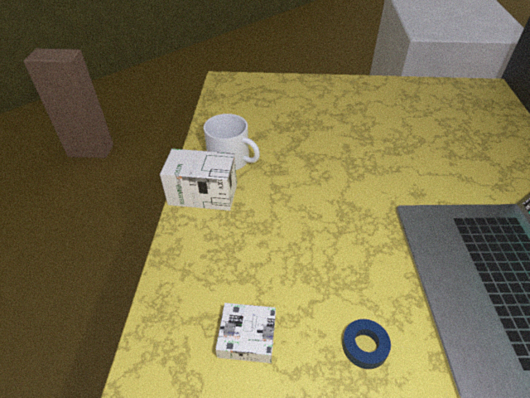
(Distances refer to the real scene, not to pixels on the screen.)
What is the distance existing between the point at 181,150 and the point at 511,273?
23.05 inches

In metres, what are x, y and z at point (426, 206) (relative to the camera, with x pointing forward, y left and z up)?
(0.712, -0.293, -0.013)

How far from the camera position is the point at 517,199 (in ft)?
2.428

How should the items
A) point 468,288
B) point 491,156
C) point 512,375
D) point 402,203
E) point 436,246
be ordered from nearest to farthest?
point 512,375 < point 468,288 < point 436,246 < point 402,203 < point 491,156

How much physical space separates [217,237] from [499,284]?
452 millimetres

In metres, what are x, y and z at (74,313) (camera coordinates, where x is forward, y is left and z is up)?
(1.558, 0.756, -0.453)

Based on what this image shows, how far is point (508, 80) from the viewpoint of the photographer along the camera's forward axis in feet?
3.404

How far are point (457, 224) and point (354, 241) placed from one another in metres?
0.183

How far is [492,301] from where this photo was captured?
0.575 meters

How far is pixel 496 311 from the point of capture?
1.853ft

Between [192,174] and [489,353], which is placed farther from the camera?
[192,174]

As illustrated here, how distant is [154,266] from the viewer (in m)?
0.636

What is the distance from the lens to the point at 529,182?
30.45 inches

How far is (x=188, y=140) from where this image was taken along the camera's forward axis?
34.33 inches

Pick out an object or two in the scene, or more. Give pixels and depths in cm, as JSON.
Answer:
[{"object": "box", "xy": [199, 179], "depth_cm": 67.4}, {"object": "mug", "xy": [231, 145], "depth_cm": 75.5}]

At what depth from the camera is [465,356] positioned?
1.706ft

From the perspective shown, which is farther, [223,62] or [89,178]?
[223,62]

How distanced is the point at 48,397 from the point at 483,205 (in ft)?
4.784
